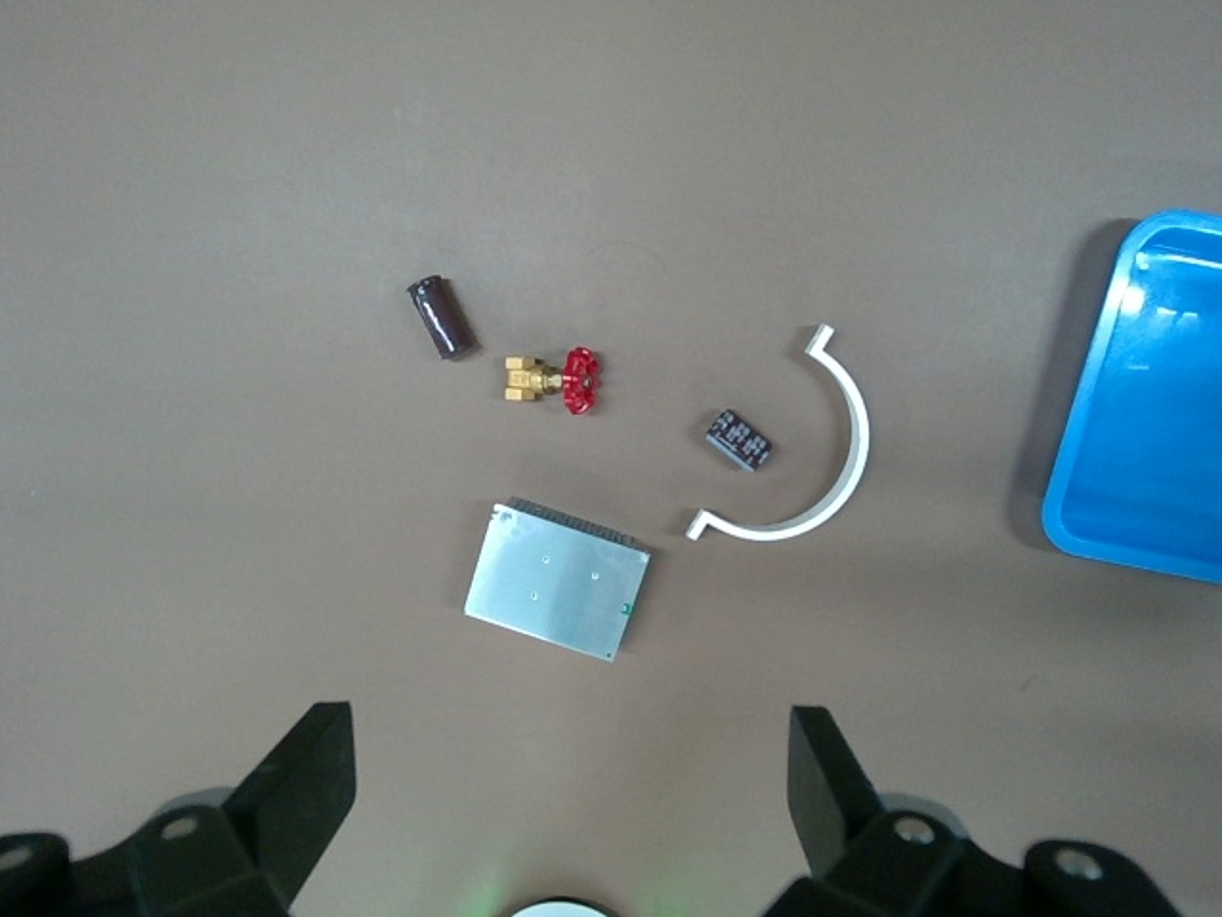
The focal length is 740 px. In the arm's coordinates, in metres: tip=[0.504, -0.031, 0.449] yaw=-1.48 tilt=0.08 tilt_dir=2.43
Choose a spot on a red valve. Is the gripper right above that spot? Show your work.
Red valve: at (583, 381)
Spot straight below the gripper: (634, 464)
Gap right in the image: about -0.036 m
Gap up in the image: about 0.072 m
Image right, in the arm's axes = (cos(yaw), sin(yaw)) = (cos(-1.48), sin(-1.48)) = (0.091, -0.996)
Image up, in the arm's axes = (-sin(yaw), cos(yaw)) = (0.996, 0.091)
Move = gap right * image right + gap up * image up = -0.036 * (0.091, -0.996) + 0.072 * (0.996, 0.091) = (0.068, 0.042) m
Target = tip + move = (0.504, -0.031) + (0.068, 0.042) = (0.572, 0.011) m
Distance to move = sqrt(0.068^2 + 0.042^2) = 0.080 m
Lined up (within 0.02 m)? 0.080 >= 0.02, so no
